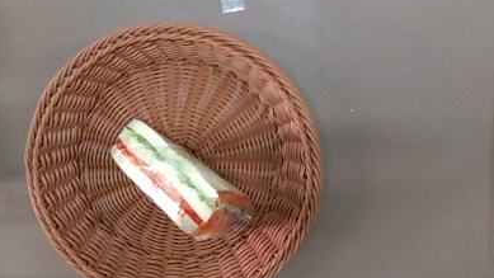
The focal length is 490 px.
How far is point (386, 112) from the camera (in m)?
0.537
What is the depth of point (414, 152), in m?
0.544
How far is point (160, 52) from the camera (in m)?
0.500
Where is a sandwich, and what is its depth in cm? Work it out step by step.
Position in the image: (182, 194)
Edges: (161, 209), (197, 160)
Span in the image = √((197 − 161)² + (209 − 160)²) = 61 px
Actual span ≈ 5.5 cm
Distance = focal length × actual span / span in the image = 490 × 5.5 / 61 = 44.2 cm
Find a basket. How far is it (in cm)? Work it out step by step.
Position in the image: (94, 121)
Edges: (26, 166), (321, 166)
Span in the image = 321 − 26 = 295 px
Actual span ≈ 29.5 cm
Distance = focal length × actual span / span in the image = 490 × 29.5 / 295 = 49.0 cm
